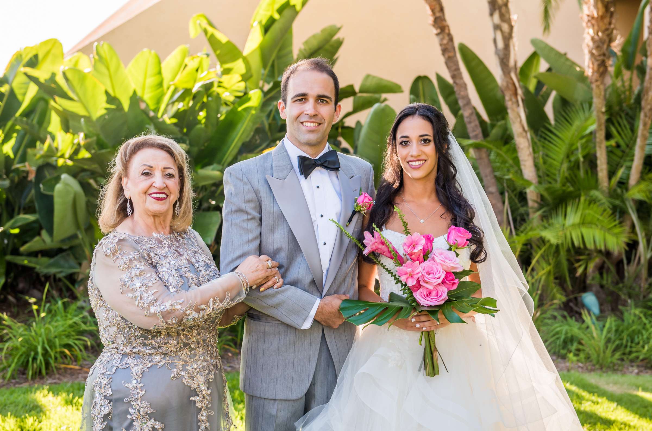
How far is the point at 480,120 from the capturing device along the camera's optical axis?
24.7 ft

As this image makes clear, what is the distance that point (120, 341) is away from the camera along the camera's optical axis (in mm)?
2252

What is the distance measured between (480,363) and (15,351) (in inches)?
170

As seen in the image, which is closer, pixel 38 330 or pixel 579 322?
pixel 38 330

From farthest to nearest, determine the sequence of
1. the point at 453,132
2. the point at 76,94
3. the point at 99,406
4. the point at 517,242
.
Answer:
the point at 453,132 → the point at 517,242 → the point at 76,94 → the point at 99,406

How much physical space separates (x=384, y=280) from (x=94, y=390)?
4.52 ft

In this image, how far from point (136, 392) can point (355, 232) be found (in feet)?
3.85

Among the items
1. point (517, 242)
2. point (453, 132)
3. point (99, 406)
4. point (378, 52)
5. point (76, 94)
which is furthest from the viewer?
point (378, 52)

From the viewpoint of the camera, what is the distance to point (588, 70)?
19.6 ft

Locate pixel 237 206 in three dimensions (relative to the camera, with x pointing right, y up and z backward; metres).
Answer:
(-0.39, 0.04, -2.45)

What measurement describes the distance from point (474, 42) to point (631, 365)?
18.2 feet

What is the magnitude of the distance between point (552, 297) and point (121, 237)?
538 centimetres

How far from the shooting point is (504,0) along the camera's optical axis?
569cm

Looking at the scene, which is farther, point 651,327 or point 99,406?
point 651,327

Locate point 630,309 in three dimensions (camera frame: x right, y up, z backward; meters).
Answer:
(3.42, -1.06, -6.17)

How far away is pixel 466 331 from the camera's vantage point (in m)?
2.61

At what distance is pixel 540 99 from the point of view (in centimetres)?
766

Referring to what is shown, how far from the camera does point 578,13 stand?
29.4 ft

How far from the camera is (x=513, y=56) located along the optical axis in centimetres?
601

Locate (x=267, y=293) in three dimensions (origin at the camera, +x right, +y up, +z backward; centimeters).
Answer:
(-25, -34, -238)

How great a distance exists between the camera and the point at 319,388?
251cm

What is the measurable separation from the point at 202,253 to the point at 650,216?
5.90 m
